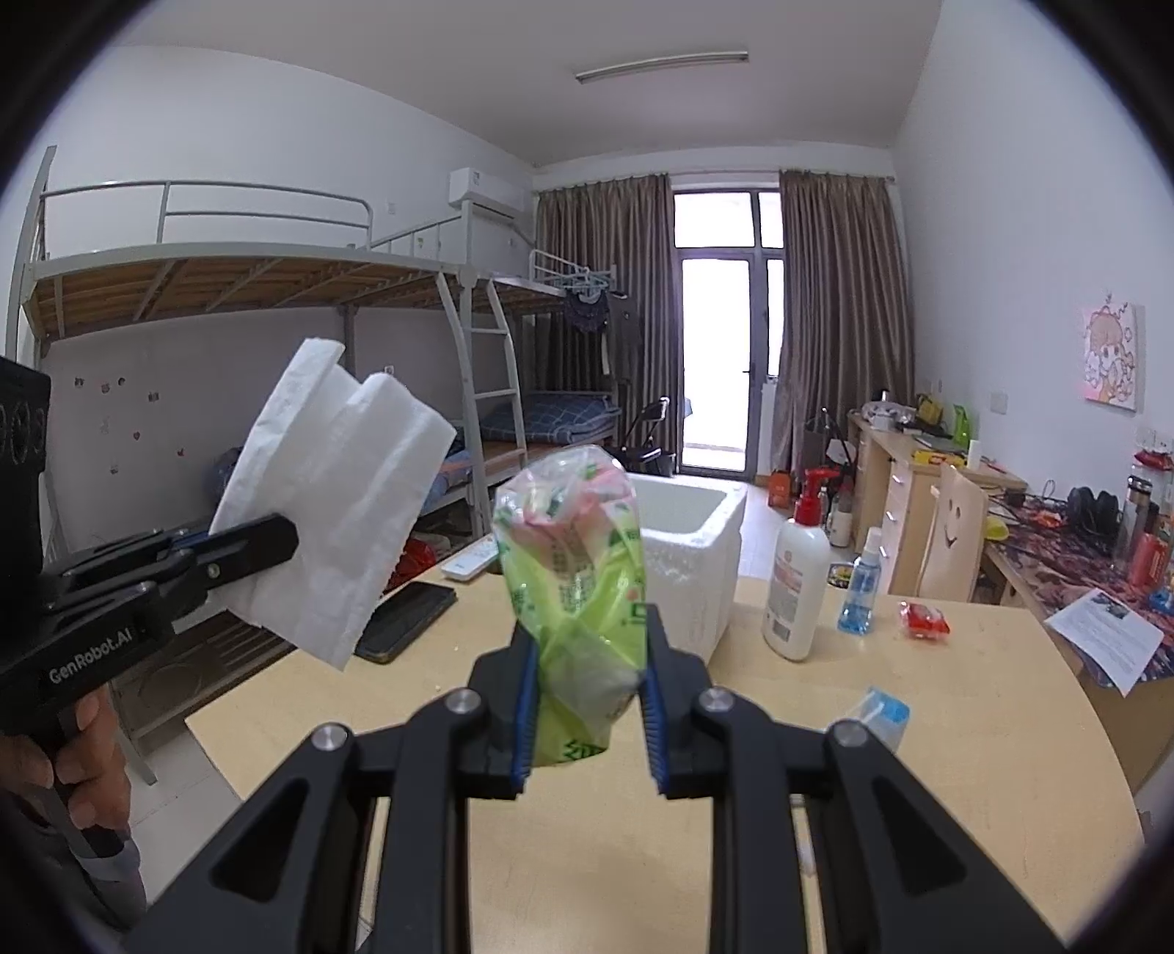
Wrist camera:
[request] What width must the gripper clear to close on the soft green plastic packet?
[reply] 31 millimeters
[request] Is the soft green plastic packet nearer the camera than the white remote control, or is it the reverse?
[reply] the soft green plastic packet
